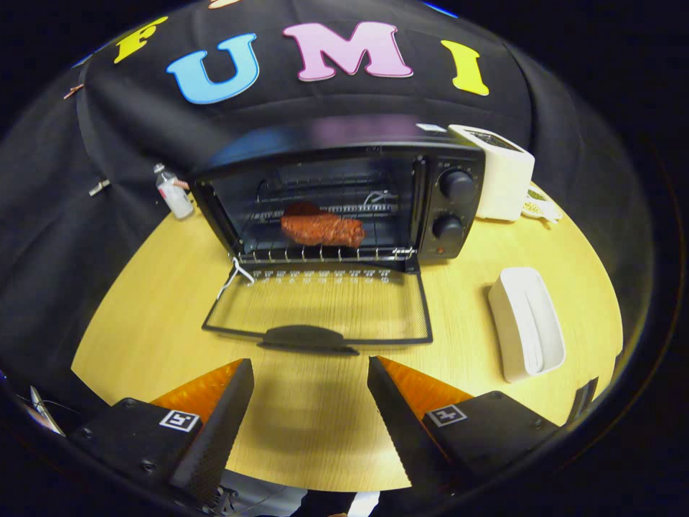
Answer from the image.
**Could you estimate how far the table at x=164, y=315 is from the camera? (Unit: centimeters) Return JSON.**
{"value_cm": 29.8}

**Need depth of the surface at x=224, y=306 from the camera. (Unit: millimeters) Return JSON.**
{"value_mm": 306}

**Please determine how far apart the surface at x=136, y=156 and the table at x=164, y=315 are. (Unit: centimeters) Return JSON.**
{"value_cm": 75.9}

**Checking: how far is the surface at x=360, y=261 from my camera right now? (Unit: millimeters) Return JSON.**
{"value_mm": 300}

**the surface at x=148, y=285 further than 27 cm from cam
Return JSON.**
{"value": true}

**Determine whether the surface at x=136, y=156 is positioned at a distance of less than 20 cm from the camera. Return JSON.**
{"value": false}

